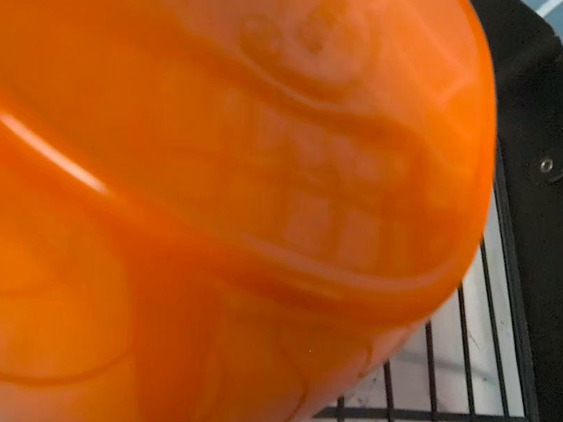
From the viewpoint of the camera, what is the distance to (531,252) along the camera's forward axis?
18.2 cm

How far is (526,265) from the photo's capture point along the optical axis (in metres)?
0.18

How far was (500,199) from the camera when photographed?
0.668 feet

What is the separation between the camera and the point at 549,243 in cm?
17.5

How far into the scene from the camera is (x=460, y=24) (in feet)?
0.29

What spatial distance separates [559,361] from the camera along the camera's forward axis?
0.521 ft
